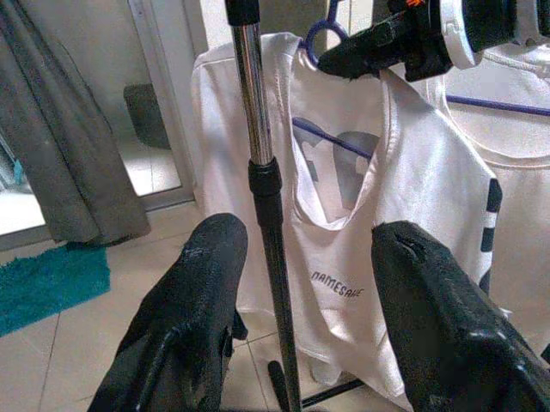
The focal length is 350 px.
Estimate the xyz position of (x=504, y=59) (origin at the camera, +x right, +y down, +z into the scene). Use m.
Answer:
(0.231, -0.149, 0.365)

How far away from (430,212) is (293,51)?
200 mm

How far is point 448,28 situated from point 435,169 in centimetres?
13.0

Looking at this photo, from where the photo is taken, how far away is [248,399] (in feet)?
2.909

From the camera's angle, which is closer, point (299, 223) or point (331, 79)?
point (331, 79)

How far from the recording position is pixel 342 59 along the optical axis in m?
0.293

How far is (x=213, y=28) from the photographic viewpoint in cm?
78.4

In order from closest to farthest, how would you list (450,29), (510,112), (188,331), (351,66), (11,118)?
(188,331)
(450,29)
(351,66)
(510,112)
(11,118)

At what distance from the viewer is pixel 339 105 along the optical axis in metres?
0.344

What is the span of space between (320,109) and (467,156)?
143 mm

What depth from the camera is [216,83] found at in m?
0.391

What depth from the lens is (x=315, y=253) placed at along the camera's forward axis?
446 mm

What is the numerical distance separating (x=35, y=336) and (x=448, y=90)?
1.230 metres

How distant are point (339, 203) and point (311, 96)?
0.435ft

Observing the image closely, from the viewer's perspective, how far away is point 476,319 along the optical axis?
2.40 inches

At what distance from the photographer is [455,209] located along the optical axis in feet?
1.108

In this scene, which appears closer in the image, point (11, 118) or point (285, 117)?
point (285, 117)

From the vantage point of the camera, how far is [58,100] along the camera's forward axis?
3.147 feet

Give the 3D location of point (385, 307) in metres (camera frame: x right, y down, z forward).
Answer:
(0.027, 0.027, 0.090)

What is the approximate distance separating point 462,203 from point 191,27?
1.059 meters

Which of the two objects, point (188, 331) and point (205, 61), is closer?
point (188, 331)

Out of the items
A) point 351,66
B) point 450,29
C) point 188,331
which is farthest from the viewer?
point 351,66

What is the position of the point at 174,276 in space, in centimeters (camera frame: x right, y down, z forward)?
(-2.1, 1.5, 7.1)
